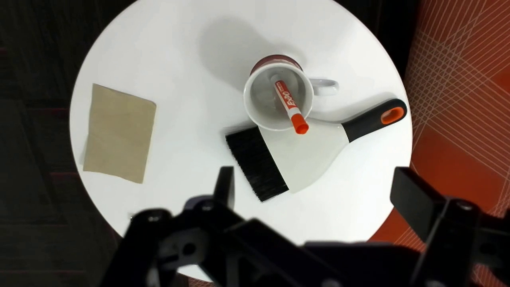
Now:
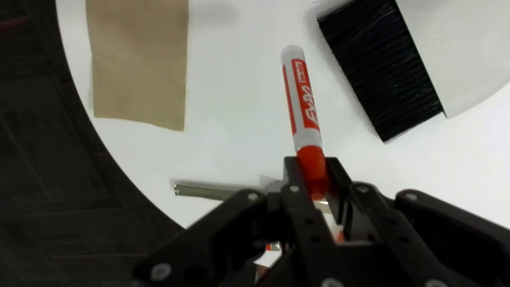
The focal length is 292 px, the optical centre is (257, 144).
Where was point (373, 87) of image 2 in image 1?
[252, 173]
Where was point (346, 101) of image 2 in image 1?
[241, 177]
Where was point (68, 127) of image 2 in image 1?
[27, 146]
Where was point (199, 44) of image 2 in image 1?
[158, 137]
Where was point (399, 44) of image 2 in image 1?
[264, 155]
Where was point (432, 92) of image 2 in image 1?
[282, 180]
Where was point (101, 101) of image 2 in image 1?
[89, 161]
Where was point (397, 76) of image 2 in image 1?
[264, 169]
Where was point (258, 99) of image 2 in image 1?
[190, 170]
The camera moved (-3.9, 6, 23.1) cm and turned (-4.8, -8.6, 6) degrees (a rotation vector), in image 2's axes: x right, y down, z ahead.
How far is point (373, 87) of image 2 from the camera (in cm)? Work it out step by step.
In image 1: (252, 173)
Lens distortion: small
Corrected for the turn = (252, 173) rotated by (4.8, 8.6, -6) degrees = (298, 147)
Parallax in x = 298 - 373 = -75 px
Pixels from centre = 298 - 257 = 41 px
Depth = (focal length * move right - pixels from centre * move ahead) / parallax = (292 * (-3.9) - 41 * 23.1) / (-75) = (-1138.8 - 947.1) / (-75) = -2085.9 / (-75) = 27.8 cm
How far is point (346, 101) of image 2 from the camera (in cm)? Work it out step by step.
In image 1: (241, 177)
Lens distortion: small
Corrected for the turn = (241, 177) rotated by (4.8, 8.6, -6) degrees = (287, 152)
Parallax in x = 287 - 346 = -59 px
Pixels from centre = 287 - 257 = 30 px
Depth = (focal length * move right - pixels from centre * move ahead) / parallax = (292 * (-3.9) - 30 * 23.1) / (-59) = (-1138.8 - 693) / (-59) = -1831.8 / (-59) = 31.0 cm
